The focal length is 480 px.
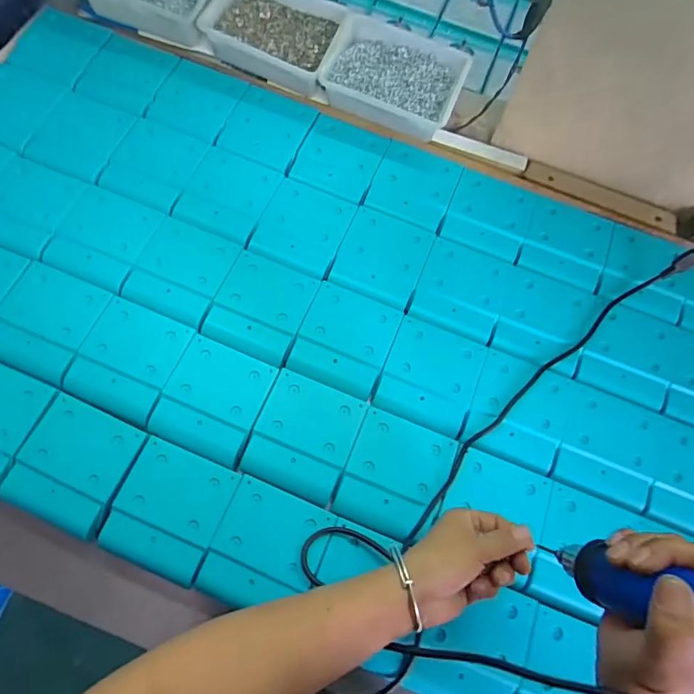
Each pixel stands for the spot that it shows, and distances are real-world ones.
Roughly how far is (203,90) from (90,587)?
0.60 metres

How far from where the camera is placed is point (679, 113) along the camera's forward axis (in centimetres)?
56.3

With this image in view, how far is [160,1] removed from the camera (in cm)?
64.2

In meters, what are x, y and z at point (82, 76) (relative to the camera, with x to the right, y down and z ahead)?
(-0.352, -0.359, 0.633)

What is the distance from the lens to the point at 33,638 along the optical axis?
1113mm

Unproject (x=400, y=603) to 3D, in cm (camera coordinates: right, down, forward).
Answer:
(3.9, 18.8, 35.5)

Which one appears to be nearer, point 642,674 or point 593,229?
point 642,674

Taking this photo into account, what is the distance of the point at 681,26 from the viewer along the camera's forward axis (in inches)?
19.39

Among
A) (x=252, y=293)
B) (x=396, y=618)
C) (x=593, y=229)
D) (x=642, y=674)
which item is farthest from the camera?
(x=593, y=229)

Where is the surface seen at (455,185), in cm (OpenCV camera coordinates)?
(13.8, -20.6, 61.4)

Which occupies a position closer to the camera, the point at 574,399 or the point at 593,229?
the point at 574,399

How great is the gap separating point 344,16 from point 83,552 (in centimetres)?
70.3

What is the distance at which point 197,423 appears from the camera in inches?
19.44

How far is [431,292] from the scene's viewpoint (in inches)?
22.12

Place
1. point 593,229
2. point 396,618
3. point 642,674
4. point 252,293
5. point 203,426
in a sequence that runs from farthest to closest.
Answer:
point 593,229
point 252,293
point 203,426
point 396,618
point 642,674

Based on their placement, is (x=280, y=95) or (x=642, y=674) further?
(x=280, y=95)

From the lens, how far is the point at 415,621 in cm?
35.4

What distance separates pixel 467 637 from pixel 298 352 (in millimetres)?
318

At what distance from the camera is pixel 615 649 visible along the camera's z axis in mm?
303

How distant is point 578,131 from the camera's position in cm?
61.7

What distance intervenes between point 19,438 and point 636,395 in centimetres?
64.7

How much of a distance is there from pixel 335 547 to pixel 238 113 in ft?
1.78

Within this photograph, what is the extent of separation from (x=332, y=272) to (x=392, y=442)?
20.6 cm
